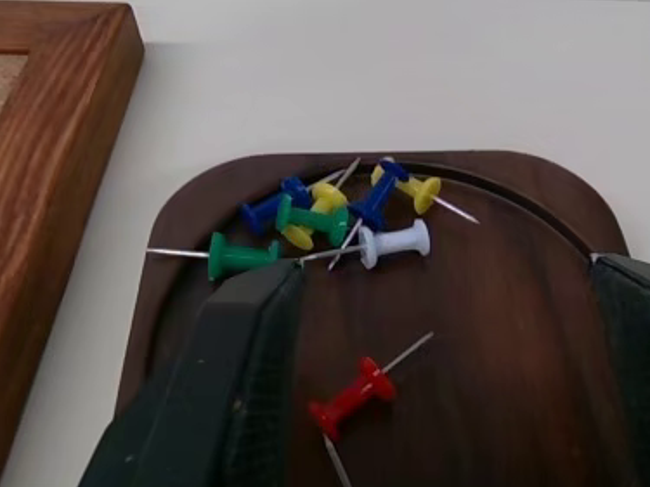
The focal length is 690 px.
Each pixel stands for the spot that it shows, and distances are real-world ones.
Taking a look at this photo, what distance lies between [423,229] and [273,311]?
0.065m

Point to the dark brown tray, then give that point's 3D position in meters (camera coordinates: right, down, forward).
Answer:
[527,172], at (0.045, -0.016, 0.149)

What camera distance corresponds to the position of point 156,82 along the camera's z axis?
0.179 meters

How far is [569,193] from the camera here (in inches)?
5.73

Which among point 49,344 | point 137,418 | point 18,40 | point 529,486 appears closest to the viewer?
point 137,418

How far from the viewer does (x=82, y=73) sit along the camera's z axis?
0.522 ft

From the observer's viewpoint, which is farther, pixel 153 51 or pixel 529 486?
pixel 153 51

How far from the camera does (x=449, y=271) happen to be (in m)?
0.137

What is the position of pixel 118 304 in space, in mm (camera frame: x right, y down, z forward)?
(-42, 12, 142)

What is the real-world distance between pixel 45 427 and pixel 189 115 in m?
0.082

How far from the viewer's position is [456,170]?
149mm

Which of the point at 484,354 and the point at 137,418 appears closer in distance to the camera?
the point at 137,418

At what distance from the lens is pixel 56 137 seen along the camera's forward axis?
147 mm

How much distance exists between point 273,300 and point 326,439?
45mm

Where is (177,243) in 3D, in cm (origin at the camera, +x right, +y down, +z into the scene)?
(-2.9, 0.0, 13.8)

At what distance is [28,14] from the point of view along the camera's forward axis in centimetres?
17.3

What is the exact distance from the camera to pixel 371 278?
0.138m

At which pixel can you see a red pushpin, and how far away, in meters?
(354, 401), 0.121 meters

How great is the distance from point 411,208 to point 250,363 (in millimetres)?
83
